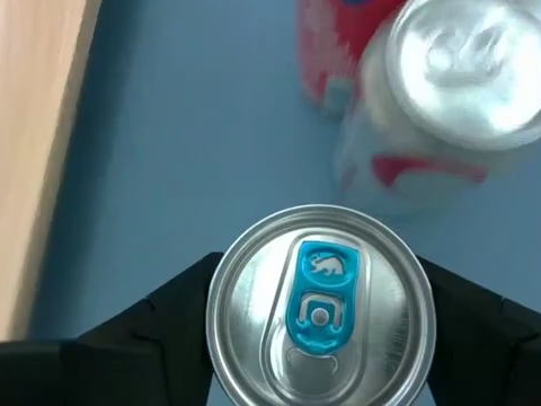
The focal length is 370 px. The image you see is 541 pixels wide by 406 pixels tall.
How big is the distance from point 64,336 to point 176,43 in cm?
20.7

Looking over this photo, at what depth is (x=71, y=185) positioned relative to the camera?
0.24 metres

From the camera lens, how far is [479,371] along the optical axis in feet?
0.21

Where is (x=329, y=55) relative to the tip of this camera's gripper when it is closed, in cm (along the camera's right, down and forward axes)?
(1.4, -8.7, 5.6)

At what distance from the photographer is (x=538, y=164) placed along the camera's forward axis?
0.22 m

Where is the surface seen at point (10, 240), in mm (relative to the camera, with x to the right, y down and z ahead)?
(-134, 20, 190)

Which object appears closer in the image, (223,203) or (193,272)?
(193,272)

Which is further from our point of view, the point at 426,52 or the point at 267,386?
the point at 426,52

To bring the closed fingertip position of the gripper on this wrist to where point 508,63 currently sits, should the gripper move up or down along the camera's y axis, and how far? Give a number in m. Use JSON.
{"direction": "up", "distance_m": 0.061}

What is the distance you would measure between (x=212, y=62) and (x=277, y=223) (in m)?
0.20

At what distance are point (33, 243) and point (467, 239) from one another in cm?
24.4

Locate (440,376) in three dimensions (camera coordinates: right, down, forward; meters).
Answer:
(0.038, 0.038, 0.079)

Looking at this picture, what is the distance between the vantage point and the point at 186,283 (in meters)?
0.08

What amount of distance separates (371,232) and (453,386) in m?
0.04

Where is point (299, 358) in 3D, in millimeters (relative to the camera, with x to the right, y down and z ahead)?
(6, 33, 77)

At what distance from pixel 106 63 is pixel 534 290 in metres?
0.32

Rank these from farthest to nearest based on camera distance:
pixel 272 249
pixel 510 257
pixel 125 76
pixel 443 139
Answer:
pixel 125 76
pixel 510 257
pixel 443 139
pixel 272 249

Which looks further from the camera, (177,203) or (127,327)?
(177,203)

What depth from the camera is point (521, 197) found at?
219 millimetres

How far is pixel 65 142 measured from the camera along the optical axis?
0.21 m

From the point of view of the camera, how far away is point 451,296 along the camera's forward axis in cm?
7.5

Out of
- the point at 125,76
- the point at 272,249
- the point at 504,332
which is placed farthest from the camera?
the point at 125,76

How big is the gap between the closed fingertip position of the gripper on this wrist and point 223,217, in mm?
129

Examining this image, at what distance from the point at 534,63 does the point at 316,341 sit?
0.10m

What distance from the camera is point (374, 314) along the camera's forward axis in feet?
0.26

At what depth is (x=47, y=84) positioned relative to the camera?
211 mm

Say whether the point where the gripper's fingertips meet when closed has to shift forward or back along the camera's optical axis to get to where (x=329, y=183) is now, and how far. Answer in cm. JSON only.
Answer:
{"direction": "forward", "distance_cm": 12.1}
